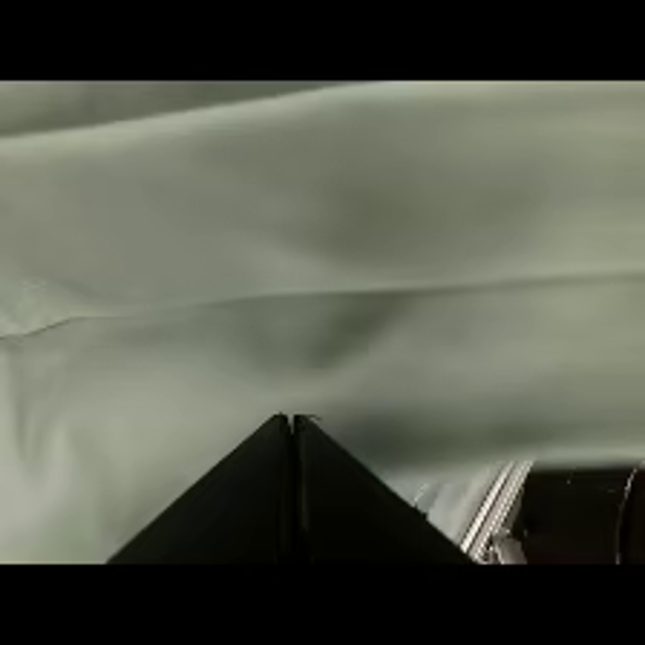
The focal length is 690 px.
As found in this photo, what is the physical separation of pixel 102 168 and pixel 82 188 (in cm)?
1.2

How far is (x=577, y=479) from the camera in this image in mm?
515

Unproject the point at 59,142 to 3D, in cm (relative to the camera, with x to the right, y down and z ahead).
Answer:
(-8.9, -7.0, 25.4)

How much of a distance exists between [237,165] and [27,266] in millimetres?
104

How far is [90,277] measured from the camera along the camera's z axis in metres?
0.27

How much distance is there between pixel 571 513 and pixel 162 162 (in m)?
0.40

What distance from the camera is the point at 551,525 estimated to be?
0.51 meters

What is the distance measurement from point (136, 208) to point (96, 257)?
0.087ft

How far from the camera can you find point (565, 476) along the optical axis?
1.711 ft

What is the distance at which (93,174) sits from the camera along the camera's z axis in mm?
266

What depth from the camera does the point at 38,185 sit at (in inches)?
9.90

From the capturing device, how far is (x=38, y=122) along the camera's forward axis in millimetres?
248

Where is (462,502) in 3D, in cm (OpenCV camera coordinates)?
(11.5, 12.0, 49.0)

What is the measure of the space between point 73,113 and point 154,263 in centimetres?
6.7

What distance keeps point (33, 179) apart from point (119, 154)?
0.124ft

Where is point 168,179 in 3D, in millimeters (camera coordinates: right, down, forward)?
(-55, -64, 290)

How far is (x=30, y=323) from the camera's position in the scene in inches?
10.21

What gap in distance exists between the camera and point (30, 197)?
9.84 inches
